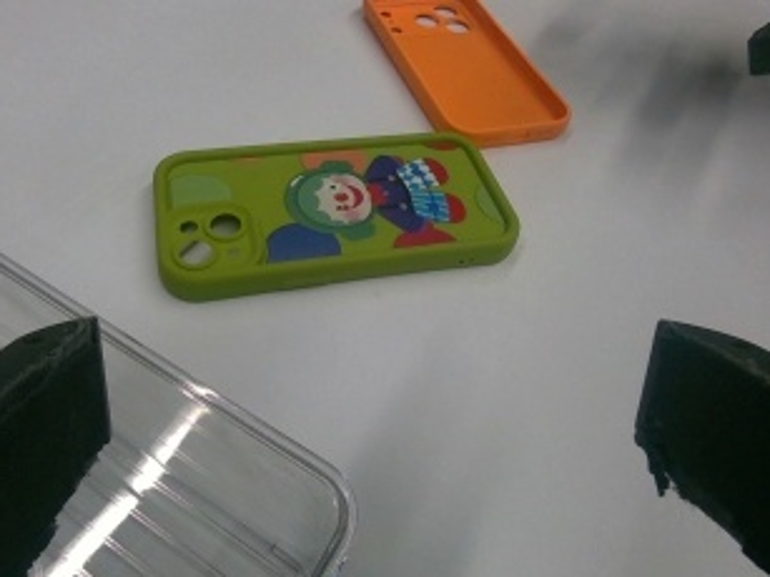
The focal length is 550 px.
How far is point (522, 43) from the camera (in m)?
0.350
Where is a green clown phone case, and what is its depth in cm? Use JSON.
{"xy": [302, 214], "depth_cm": 22.6}
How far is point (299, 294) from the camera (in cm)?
21.4
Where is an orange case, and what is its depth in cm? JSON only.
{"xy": [487, 99], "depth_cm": 30.6}
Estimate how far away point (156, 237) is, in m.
0.211
